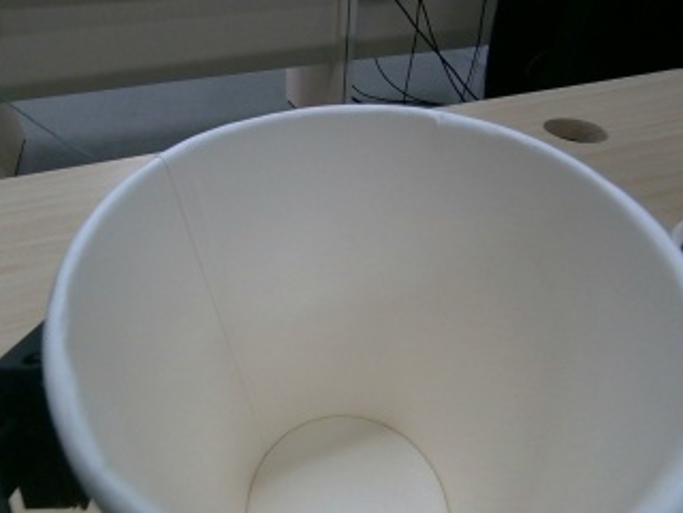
farther from camera (the point at (477, 71) vs the point at (67, 231)): point at (477, 71)
line length the point at (11, 281) to the point at (24, 159) (mm): 1708
farther of the point at (135, 39) and the point at (24, 159): point at (24, 159)
the point at (5, 37) camera depth (mm): 1151
closest between the point at (660, 201) and the point at (11, 281): point at (11, 281)
3D dist the point at (135, 39) to the point at (67, 231) (mm): 1269
the point at (660, 201) distance from the point at (477, 71) (mm): 1536
